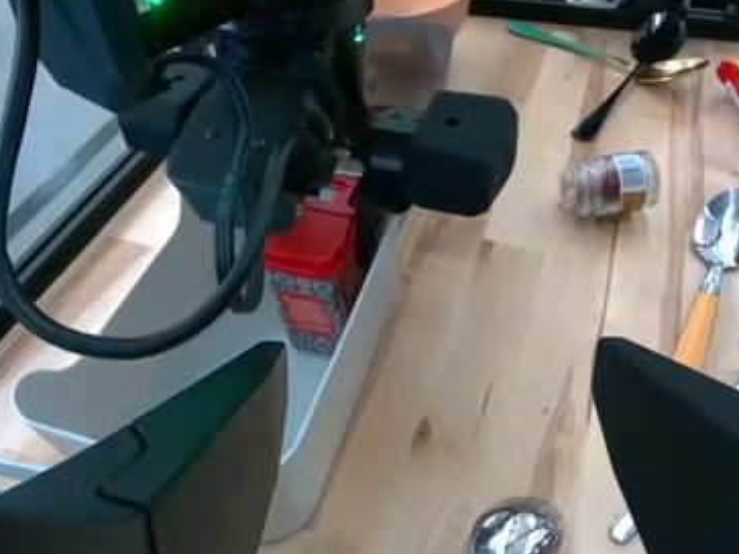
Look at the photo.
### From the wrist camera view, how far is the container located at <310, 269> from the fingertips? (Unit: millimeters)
approx 227 mm

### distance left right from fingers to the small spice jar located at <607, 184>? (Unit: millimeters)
139 mm right or so.

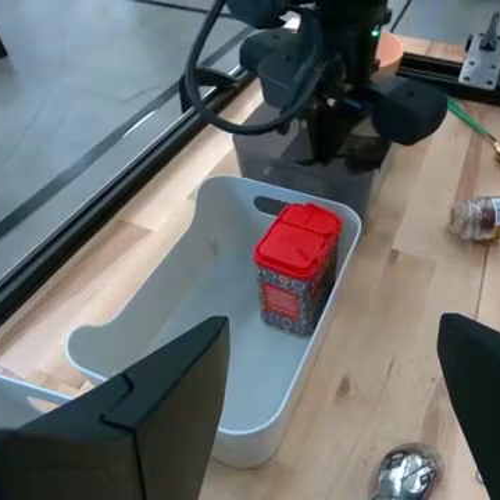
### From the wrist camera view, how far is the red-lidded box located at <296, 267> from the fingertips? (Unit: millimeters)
approx 194 mm

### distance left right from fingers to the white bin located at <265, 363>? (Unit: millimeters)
34 mm left or so.

